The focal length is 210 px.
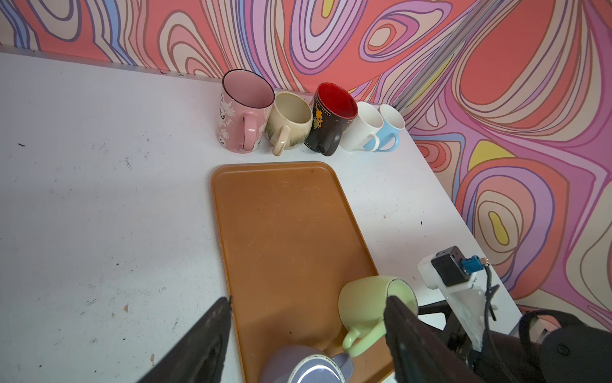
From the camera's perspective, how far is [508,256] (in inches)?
24.22

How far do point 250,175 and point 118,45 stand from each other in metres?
0.35

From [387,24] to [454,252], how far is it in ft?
1.94

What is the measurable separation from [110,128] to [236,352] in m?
0.38

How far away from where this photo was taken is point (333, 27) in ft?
1.76

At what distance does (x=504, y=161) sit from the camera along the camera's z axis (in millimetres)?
605

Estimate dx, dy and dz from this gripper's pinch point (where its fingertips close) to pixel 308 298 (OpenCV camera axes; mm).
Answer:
(1, 115, 253)

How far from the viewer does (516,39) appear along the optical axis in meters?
0.56

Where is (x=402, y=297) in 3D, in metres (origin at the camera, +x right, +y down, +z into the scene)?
(0.133, 0.142, 0.300)

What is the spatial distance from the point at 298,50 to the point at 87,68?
428mm

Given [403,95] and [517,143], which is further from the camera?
[403,95]

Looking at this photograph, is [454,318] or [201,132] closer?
[454,318]

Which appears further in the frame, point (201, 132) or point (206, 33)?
point (206, 33)

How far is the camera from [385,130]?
53.9 cm

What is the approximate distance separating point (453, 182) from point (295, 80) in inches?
23.78

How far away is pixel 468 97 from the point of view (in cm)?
66.8

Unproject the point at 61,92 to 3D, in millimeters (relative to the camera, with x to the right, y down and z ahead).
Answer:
(-398, -145, 345)

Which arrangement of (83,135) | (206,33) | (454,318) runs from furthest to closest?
(206,33)
(83,135)
(454,318)

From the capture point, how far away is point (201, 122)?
0.43 metres

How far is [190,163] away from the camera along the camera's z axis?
0.38m

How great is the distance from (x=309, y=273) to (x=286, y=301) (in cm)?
5.8

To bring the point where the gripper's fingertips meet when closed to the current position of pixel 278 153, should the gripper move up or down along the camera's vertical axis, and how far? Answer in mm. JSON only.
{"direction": "up", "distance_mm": 114}

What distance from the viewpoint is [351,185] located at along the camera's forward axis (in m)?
0.52

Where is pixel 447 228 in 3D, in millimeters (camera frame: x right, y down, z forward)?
(388, 102, 596)

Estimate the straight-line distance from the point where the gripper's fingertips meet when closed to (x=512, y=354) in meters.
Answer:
0.26

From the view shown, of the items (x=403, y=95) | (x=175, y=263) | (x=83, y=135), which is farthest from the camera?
(x=403, y=95)

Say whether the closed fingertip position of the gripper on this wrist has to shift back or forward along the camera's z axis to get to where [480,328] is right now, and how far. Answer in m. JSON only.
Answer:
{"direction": "forward", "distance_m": 0.136}
